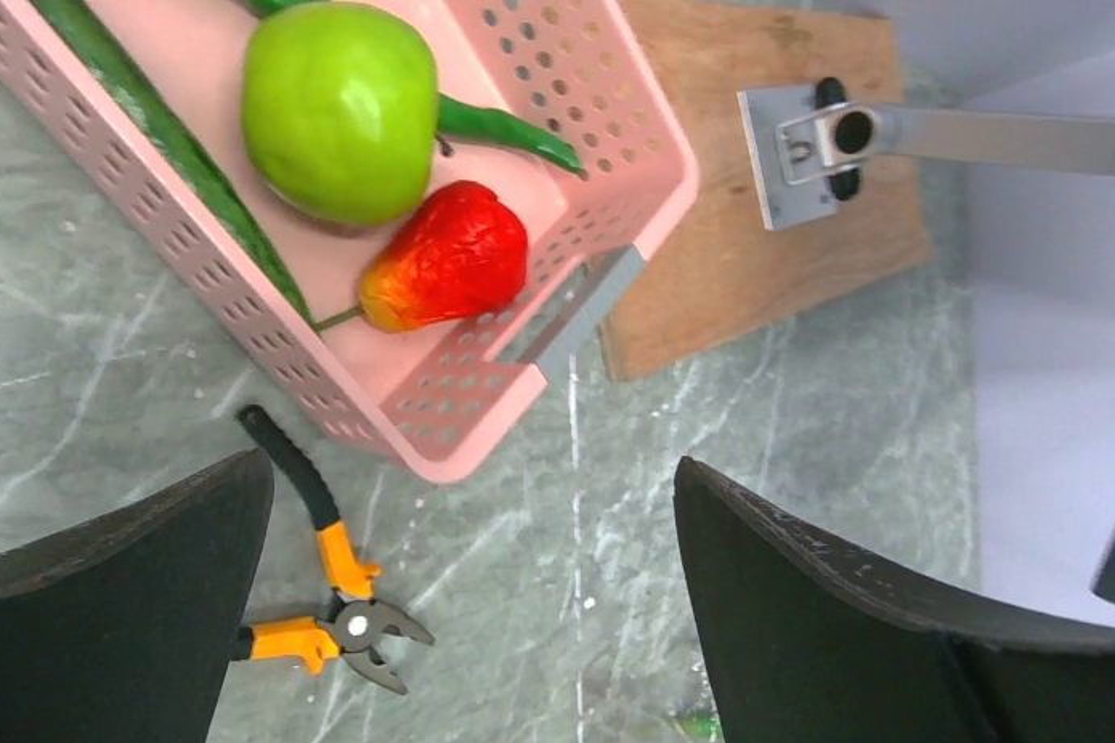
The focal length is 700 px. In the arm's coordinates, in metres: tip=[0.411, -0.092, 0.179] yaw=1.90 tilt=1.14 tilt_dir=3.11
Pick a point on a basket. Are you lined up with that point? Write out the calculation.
Basket: pixel (419, 397)
Going straight down, the gripper lands at: (239, 472)
Gap right in the picture ≈ 0.063 m
Gap up in the picture ≈ 0.032 m
Picture right, in the arm's axes = (cos(yaw), sin(yaw)) = (cos(1.90), sin(1.90)) = (-0.323, 0.946)
Picture up, in the arm's axes = (-sin(yaw), cos(yaw)) = (-0.946, -0.323)
Move = gap right × picture right + gap up × picture up = 0.063 × (-0.323, 0.946) + 0.032 × (-0.946, -0.323) = (-0.051, 0.049) m
Goal = tip + move = (0.411, -0.092) + (-0.051, 0.049) = (0.360, -0.043) m
Distance to move = √((-0.051)² + 0.049²) = 0.071 m
Lined up (within 0.02 m)? 0.071 ≥ 0.02, so no
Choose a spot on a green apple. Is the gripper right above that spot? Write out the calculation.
Green apple: pixel (339, 68)
Going straight down, the gripper lands at: (239, 472)
Gap right in the picture ≈ 0.001 m
Gap up in the picture ≈ 0.137 m
Picture right, in the arm's axes = (cos(yaw), sin(yaw)) = (cos(1.90), sin(1.90)) = (-0.323, 0.946)
Picture up, in the arm's axes = (-sin(yaw), cos(yaw)) = (-0.946, -0.323)
Move = gap right × picture right + gap up × picture up = 0.001 × (-0.323, 0.946) + 0.137 × (-0.946, -0.323) = (-0.130, -0.043) m
Goal = tip + move = (0.411, -0.092) + (-0.130, -0.043) = (0.281, -0.135) m
Distance to move = √((-0.130)² + (-0.043)²) = 0.137 m
Lined up (within 0.02 m)? 0.137 ≥ 0.02, so no
